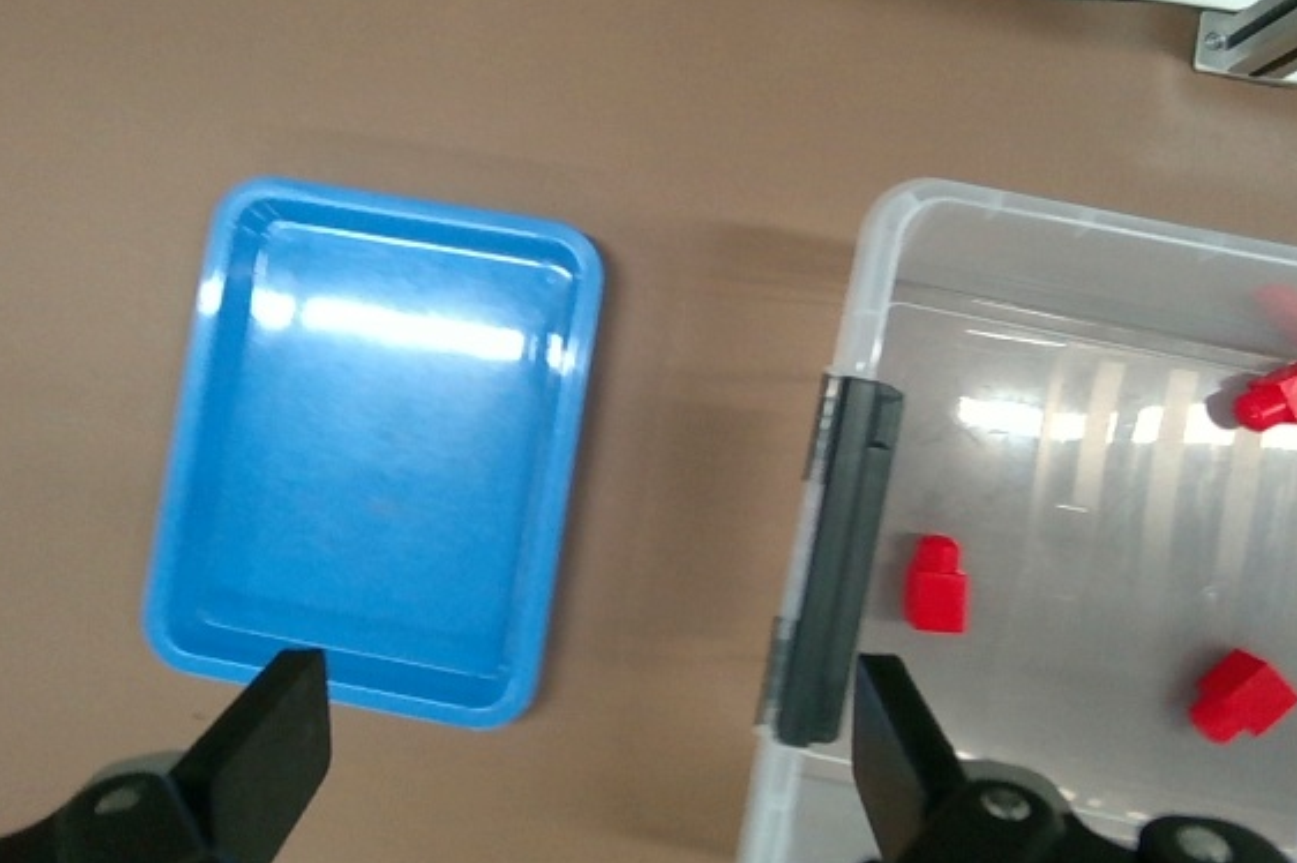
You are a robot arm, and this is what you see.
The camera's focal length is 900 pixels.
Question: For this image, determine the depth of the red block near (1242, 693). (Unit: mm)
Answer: 541 mm.

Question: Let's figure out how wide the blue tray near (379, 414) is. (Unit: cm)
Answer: 26.4 cm.

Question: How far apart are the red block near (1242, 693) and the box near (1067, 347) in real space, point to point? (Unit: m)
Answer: 0.234 m.

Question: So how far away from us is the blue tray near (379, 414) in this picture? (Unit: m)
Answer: 0.604 m.

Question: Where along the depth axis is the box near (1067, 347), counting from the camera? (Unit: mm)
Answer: 577 mm.

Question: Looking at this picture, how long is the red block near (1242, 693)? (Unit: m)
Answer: 0.057 m.

